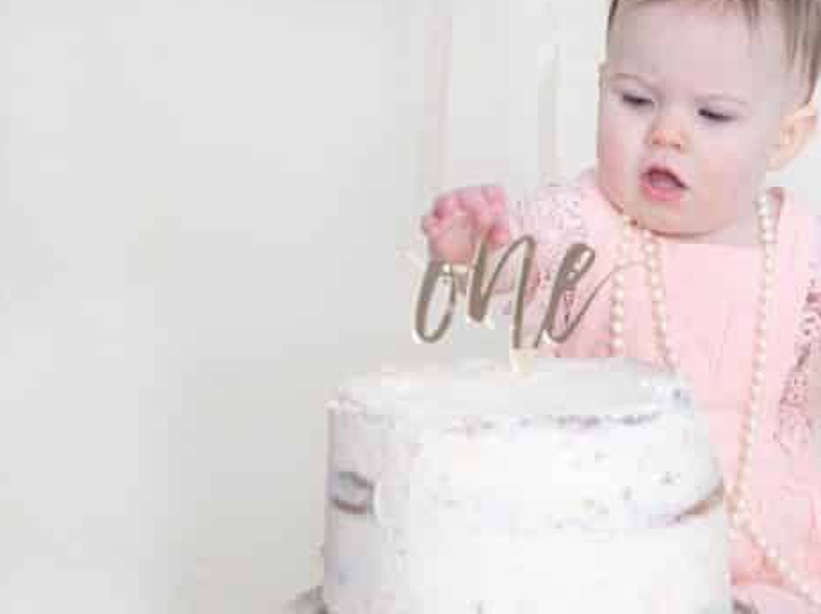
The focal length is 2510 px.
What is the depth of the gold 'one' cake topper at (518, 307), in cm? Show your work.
Edges: (416, 294), (599, 294)
Real span ≈ 14.8 cm
Span in the image = 599 - 416 = 183 px
Depth = focal length * real span / span in the image = 2510 * 14.8 / 183 = 203.0 cm
